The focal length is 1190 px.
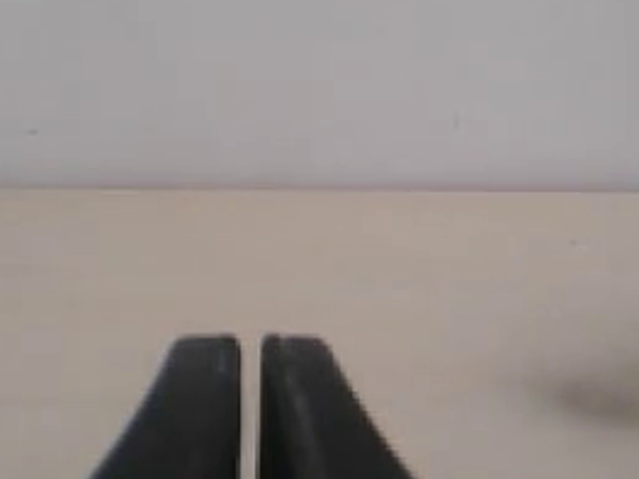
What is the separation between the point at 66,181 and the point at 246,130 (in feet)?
0.372

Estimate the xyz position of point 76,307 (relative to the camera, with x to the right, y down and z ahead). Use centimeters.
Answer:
(-11.9, 3.3, 58.6)

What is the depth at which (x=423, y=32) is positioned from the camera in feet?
2.301

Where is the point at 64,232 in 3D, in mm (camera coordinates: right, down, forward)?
(-140, -4, 655)

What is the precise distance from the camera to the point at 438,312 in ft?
2.000

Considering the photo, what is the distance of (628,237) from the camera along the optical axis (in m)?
0.709

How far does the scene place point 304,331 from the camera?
0.583m

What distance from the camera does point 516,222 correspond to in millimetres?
714

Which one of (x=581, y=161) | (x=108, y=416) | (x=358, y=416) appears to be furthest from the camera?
(x=581, y=161)

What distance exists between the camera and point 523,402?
54.6 cm

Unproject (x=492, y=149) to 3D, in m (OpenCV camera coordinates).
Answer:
(0.107, -0.056, 0.748)

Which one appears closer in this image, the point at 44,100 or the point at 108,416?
the point at 108,416

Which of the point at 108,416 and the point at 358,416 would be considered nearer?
the point at 358,416

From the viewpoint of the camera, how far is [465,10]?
27.48 inches

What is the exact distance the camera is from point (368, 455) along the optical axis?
0.094m

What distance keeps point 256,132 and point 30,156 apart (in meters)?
0.136

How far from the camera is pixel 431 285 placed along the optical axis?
0.635m

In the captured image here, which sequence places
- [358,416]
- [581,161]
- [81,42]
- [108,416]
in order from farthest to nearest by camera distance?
1. [581,161]
2. [81,42]
3. [108,416]
4. [358,416]

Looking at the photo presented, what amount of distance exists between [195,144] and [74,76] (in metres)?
0.084

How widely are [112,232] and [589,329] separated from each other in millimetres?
256

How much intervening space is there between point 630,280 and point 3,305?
12.93 inches

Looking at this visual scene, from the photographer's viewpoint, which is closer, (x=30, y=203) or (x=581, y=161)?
(x=30, y=203)
